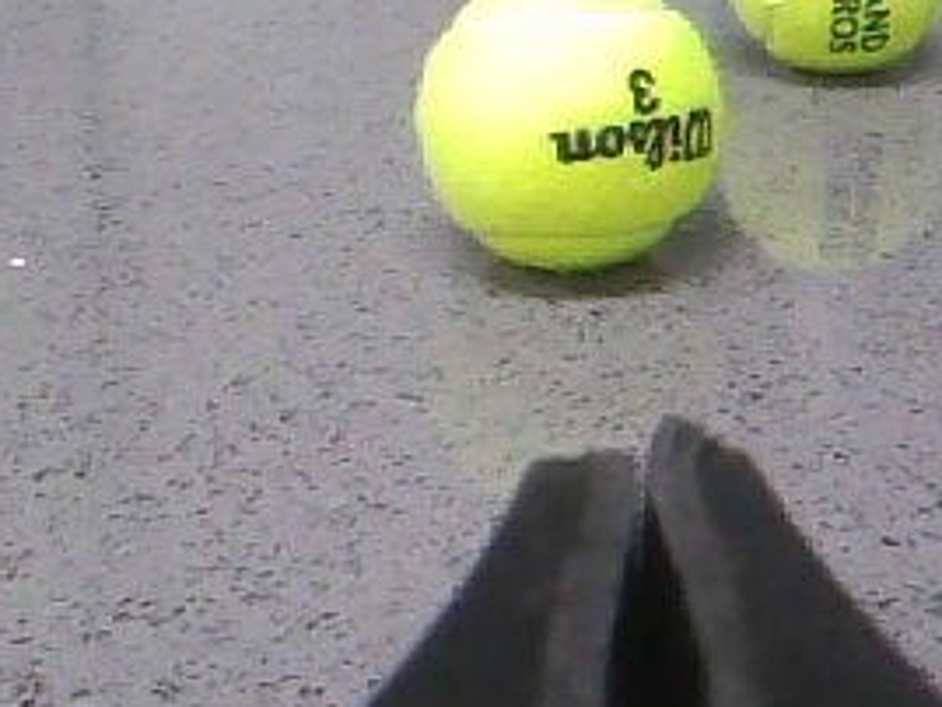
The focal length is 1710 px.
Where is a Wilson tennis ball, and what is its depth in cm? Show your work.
Pixel: (569, 96)
Edges: (462, 10), (675, 223)
Size in pixels = √((675 − 462)² + (223 − 10)²) = 301 px
Real size ≈ 6.6 cm
Distance from the camera = focal length × real size ÷ size in pixels = 1710 × 6.6 ÷ 301 = 37.5 cm
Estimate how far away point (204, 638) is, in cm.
26.8
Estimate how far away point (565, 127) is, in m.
0.355
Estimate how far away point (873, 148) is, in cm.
46.4
